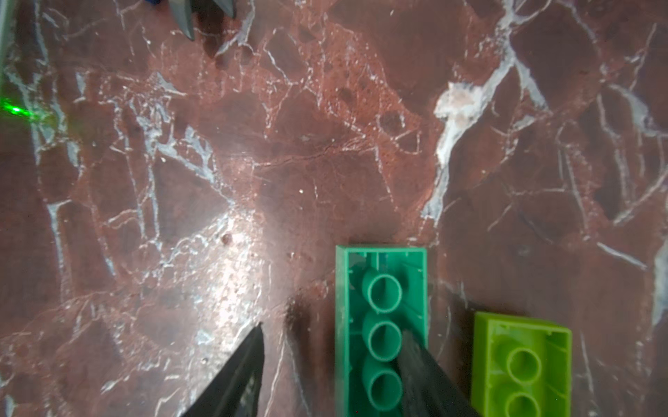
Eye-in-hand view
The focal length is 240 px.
Question: on the wrist cam picture how far up or down is the dark green oblong lego brick at (379, 324) from where the fingers aim
Report lengths in centimeters.
Answer: up 1.3cm

Question: From the wrist camera's point of view, how high or low is the lime brick at (521, 365) relative to the gripper's aim, in centimeters?
Answer: down 1.1cm

Question: to reach the dark green oblong lego brick at (379, 324) do the jaws go right?
Answer: yep

Question: Tell me the sideways offset of the lime brick at (521, 365) relative to the end effector. Report lengths in centimeters.
Answer: right 7.9cm

